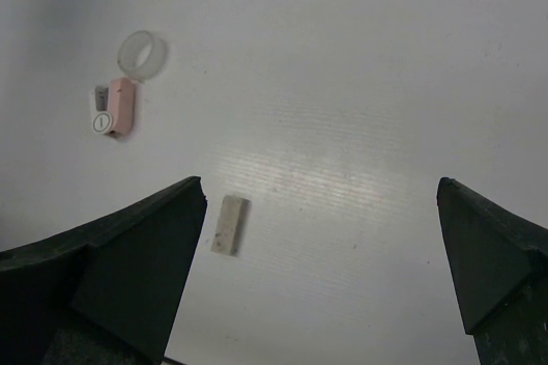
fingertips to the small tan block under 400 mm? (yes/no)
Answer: yes
